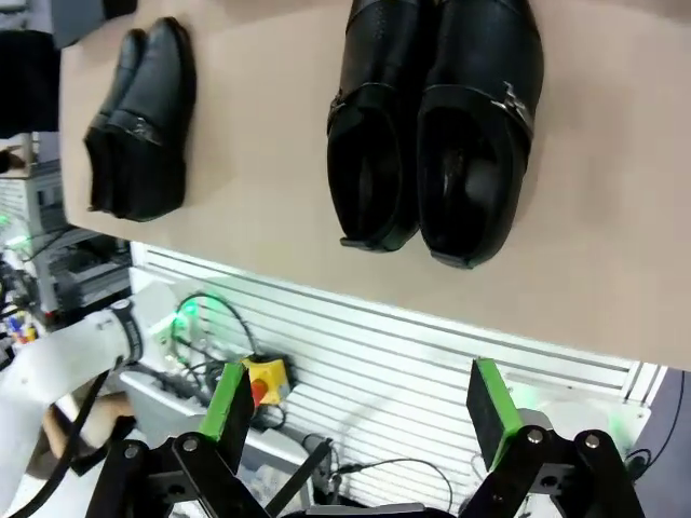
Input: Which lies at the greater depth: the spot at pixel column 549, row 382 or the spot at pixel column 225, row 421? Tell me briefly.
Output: Farther: the spot at pixel column 549, row 382
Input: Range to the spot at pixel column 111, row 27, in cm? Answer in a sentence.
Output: The spot at pixel column 111, row 27 sits about 49.4 centimetres away.
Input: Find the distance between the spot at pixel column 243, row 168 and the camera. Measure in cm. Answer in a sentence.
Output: I'd estimate 44.1 centimetres.
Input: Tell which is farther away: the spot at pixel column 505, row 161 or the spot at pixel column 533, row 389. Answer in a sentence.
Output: The spot at pixel column 533, row 389 is farther.
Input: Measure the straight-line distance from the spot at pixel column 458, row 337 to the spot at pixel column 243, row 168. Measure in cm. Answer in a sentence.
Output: The distance is about 35.9 centimetres.
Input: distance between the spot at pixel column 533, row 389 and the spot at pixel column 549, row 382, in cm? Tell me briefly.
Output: ~2.3 centimetres
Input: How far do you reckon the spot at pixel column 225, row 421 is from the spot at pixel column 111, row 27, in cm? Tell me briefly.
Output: Straight line: 70.3 centimetres.
